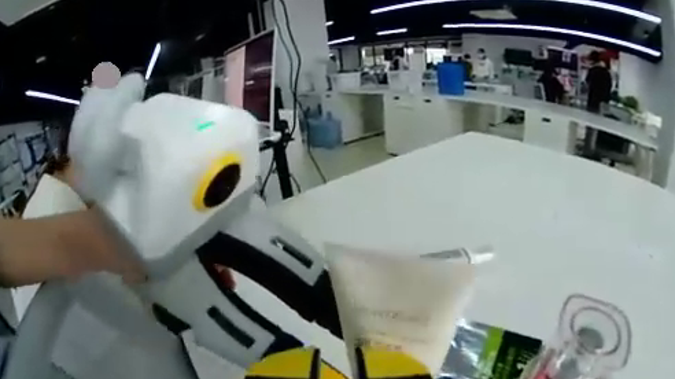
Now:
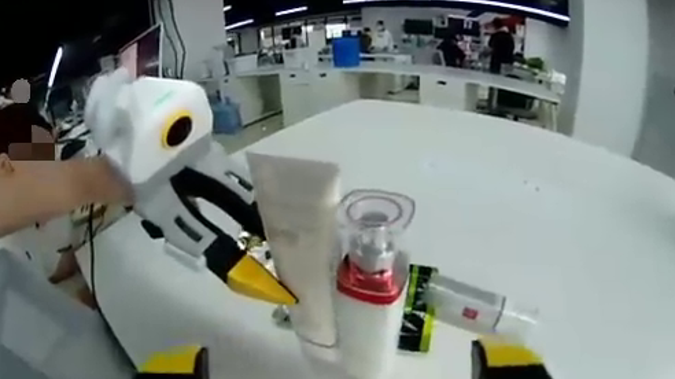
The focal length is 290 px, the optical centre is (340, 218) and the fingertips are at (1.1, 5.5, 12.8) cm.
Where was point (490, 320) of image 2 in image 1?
out of view
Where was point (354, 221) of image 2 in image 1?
[574, 341]
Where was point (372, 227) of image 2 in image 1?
[587, 352]
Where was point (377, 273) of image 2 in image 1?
out of view
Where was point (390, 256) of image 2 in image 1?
out of view
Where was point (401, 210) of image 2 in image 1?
[619, 334]
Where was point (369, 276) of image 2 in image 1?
out of view
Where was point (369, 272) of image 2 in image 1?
out of view
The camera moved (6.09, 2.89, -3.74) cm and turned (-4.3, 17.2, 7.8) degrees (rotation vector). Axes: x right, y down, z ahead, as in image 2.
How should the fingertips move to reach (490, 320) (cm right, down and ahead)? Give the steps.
In image 1: out of view, so can't triangulate
Estimated depth: about 24.0 cm
Right of the camera: about 14.5 cm
Down from the camera: about 9.8 cm
From the fingertips = (right, down, depth) - fingertips = (14.5, 9.8, 24.0) - (1.1, 5.5, 12.8) = (13.4, 4.3, 11.2) cm
Between the fingers? no
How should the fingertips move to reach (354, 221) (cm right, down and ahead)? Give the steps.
In image 1: (574, 341)
Lens distortion: too large to triangulate
Estimated depth: about 13.8 cm
Right of the camera = (x - centre x) * depth / focal length = (354 - 340) * 13.8 / 290 = 0.7 cm
Down from the camera = (y - centre y) * depth / focal length = (221 - 218) * 13.8 / 290 = 0.1 cm
From the fingertips = (right, down, depth) - fingertips = (0.7, 0.1, 13.8) - (1.1, 5.5, 12.8) = (-0.4, -5.4, 1.0) cm
Between the fingers? no
